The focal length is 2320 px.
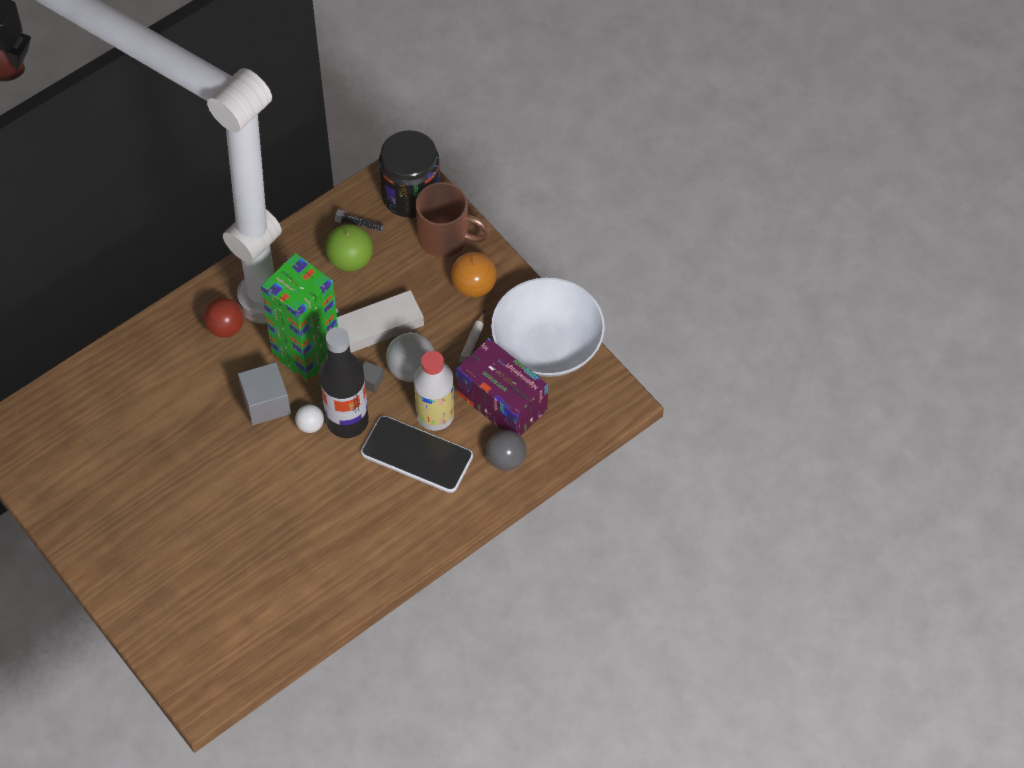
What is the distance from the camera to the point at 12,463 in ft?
10.599

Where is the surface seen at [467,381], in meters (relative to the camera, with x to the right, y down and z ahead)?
(-0.062, -0.003, 3.225)

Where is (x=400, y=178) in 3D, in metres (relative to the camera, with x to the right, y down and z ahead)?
(-0.161, -0.297, 3.343)

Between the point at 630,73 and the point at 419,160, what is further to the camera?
the point at 630,73

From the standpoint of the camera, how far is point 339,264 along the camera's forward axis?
3.348 m

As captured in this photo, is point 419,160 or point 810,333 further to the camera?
point 810,333

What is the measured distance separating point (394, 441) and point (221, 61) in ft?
2.234

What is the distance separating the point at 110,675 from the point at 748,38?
176.1 centimetres

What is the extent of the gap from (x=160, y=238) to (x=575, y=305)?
30.95 inches

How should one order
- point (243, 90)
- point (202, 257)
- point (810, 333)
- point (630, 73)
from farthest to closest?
point (630, 73) → point (810, 333) → point (202, 257) → point (243, 90)

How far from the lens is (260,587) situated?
3140mm

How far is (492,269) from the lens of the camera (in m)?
3.331

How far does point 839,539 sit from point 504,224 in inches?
34.40

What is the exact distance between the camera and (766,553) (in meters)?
4.015

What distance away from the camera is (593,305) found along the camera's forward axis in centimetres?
330.6

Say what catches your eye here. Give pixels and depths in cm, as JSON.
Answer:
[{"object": "block", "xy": [372, 376], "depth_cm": 326.8}, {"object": "bottle", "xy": [343, 387], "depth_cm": 312.8}]

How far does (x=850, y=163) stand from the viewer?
4414 millimetres

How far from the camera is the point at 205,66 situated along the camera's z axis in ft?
9.569
